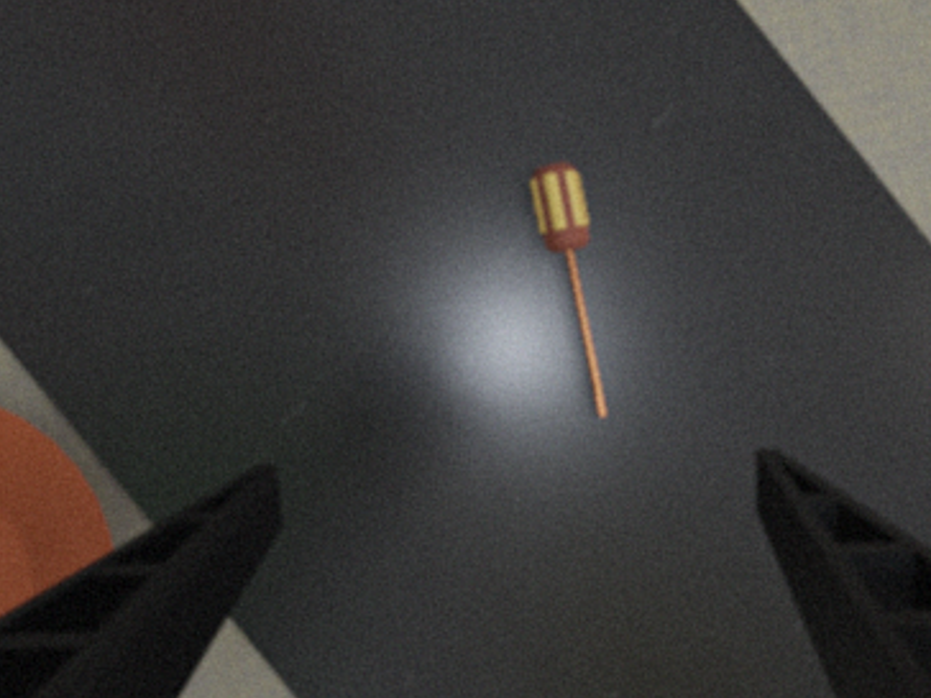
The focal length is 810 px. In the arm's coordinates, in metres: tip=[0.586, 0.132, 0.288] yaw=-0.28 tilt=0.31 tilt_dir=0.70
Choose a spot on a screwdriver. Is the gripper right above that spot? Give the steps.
Screwdriver: pixel (563, 236)
Where the gripper would land: (461, 382)
Offset right in the image ≈ 0.048 m
Offset up in the image ≈ 0.066 m
Image right, in the arm's axes = (cos(yaw), sin(yaw)) = (cos(-0.28), sin(-0.28)) = (0.961, -0.276)
Image up, in the arm's axes = (-sin(yaw), cos(yaw)) = (0.276, 0.961)
Move = offset right * image right + offset up * image up = 0.048 * (0.961, -0.276) + 0.066 * (0.276, 0.961) = (0.064, 0.050) m
Target = tip + move = (0.586, 0.132) + (0.064, 0.050) = (0.650, 0.182) m
Length of the move = sqrt(0.064^2 + 0.050^2) = 0.081 m
Lined up (within 0.02 m)? 0.081 >= 0.02, so no
